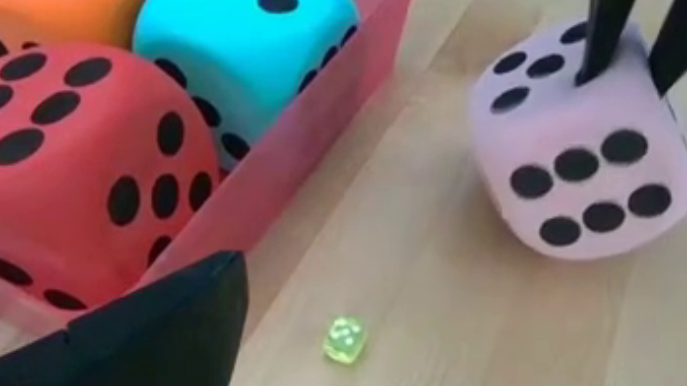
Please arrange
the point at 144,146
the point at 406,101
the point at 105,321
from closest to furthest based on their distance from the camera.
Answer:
the point at 105,321, the point at 144,146, the point at 406,101

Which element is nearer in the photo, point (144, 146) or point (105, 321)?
point (105, 321)

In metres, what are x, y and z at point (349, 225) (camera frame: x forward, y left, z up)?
(0.306, -0.004, -0.015)

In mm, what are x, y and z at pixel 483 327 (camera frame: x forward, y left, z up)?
(271, -61, -58)

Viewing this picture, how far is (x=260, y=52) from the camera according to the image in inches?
10.23

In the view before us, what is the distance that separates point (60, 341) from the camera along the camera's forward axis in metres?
0.076

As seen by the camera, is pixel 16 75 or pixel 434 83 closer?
pixel 16 75

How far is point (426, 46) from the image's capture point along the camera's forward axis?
388 millimetres

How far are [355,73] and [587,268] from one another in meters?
0.144

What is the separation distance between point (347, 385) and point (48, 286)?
114 mm

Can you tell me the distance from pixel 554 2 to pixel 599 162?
22.2cm

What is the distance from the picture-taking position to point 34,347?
0.075 metres

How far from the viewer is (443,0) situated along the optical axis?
1.370 ft

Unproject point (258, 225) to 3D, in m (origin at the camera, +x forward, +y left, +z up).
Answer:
(0.289, 0.036, -0.014)

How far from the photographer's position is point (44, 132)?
207 mm

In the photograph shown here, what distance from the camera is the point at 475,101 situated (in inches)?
10.76

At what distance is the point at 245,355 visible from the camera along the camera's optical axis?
26.6cm

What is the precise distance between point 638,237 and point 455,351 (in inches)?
3.48

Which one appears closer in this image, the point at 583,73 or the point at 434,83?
the point at 583,73

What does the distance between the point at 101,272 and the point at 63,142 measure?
44 mm

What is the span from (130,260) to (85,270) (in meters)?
0.016

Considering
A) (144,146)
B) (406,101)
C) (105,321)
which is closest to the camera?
(105,321)

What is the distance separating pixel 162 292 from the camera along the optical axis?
0.091m
